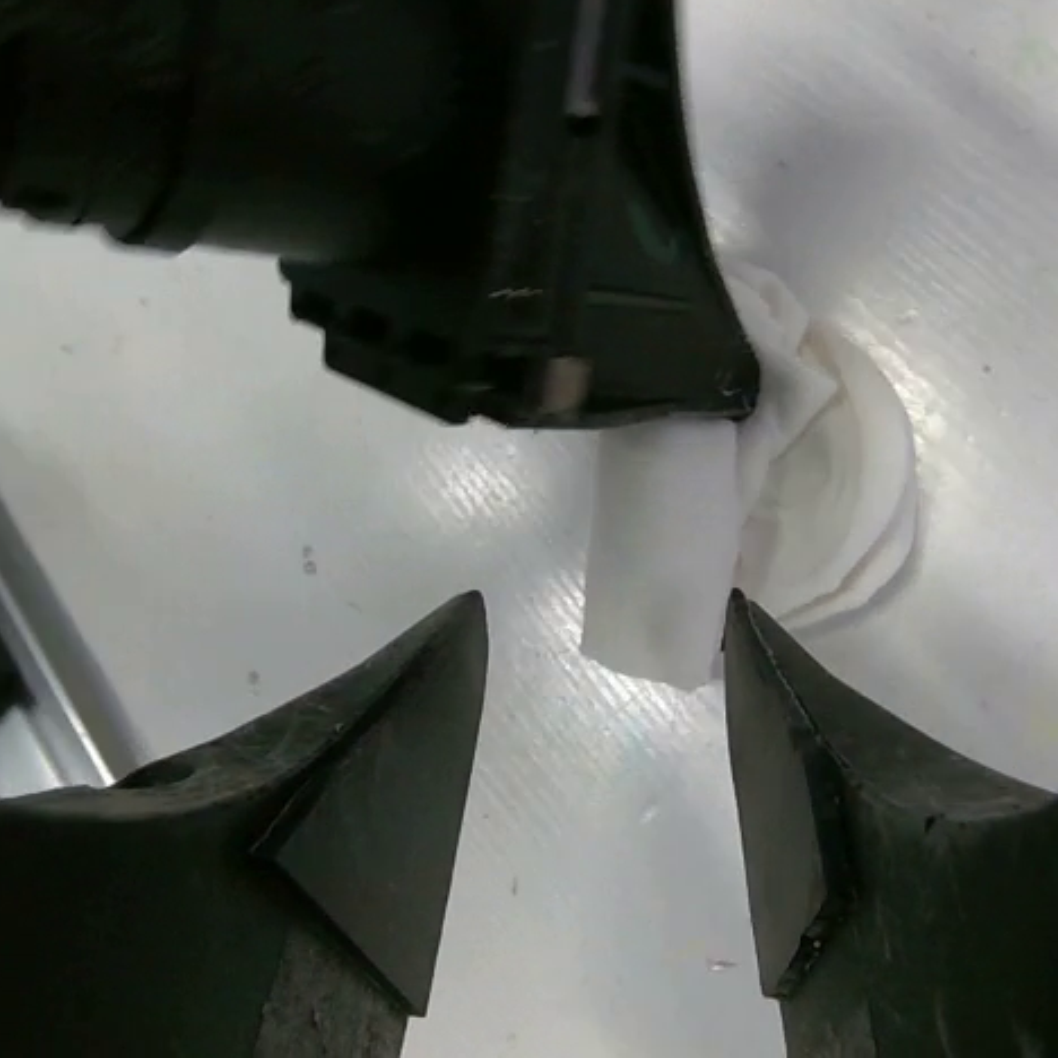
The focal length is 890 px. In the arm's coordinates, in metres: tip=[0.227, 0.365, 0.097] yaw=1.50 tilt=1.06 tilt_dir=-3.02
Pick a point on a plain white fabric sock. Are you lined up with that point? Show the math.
Plain white fabric sock: pixel (787, 505)
Spot straight below the gripper: (725, 632)
Gap right in the picture ≈ 0.017 m
Gap up in the picture ≈ 0.032 m
Picture right, in the arm's axes = (cos(yaw), sin(yaw)) = (cos(1.50), sin(1.50)) = (0.071, 0.997)
Picture up, in the arm's axes = (-sin(yaw), cos(yaw)) = (-0.997, 0.071)
Move = gap right × picture right + gap up × picture up = 0.017 × (0.071, 0.997) + 0.032 × (-0.997, 0.071) = (-0.031, 0.019) m
Target = tip + move = (0.227, 0.365) + (-0.031, 0.019) = (0.196, 0.384) m
Distance to move = √((-0.031)² + 0.019²) = 0.036 m
Lined up (within 0.02 m)? 0.036 ≥ 0.02, so no
